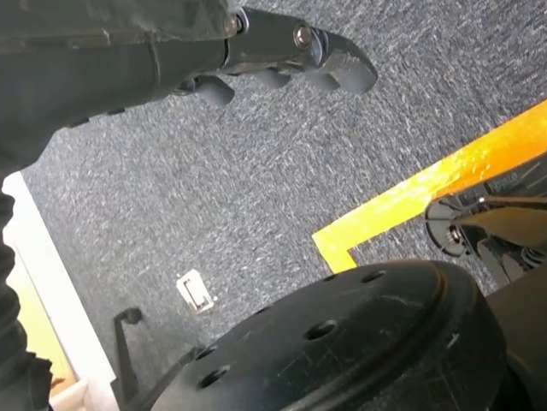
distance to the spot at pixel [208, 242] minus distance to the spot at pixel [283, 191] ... 10.4 cm.
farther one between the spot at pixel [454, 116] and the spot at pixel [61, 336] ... The spot at pixel [61, 336].
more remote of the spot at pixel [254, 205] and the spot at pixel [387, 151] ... The spot at pixel [254, 205].
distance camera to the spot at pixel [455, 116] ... 44.8 cm.
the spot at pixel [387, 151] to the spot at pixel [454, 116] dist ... 9.2 cm.
